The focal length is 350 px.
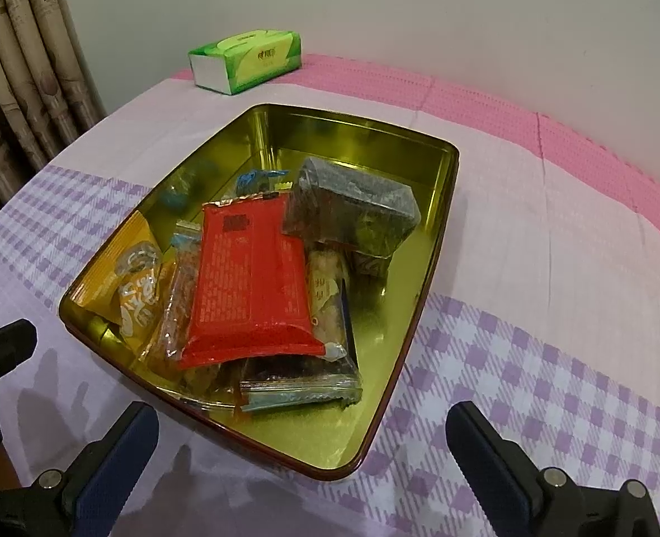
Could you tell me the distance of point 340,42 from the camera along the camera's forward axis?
1.537 ft

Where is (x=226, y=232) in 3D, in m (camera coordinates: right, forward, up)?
(-0.054, 0.177, 0.020)

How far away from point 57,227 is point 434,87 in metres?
0.49

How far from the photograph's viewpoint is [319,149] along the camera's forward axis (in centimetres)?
28.9

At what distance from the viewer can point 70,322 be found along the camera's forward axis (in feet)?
0.47

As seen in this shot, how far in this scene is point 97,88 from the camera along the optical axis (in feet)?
2.48

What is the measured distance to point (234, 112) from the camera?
0.36 m

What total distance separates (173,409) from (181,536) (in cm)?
7.1

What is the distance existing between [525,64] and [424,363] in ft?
1.47

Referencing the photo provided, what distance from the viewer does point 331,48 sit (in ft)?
1.58

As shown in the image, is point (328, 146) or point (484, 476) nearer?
point (484, 476)

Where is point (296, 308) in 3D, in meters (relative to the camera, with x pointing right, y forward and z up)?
(-0.014, 0.146, -0.017)

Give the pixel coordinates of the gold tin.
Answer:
(439, 215)

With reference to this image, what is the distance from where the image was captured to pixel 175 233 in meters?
0.21

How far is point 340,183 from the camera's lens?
0.16 metres

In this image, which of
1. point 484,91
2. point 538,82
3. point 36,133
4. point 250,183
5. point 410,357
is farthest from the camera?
point 36,133

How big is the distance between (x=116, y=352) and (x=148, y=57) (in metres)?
0.78

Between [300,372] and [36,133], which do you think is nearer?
[300,372]
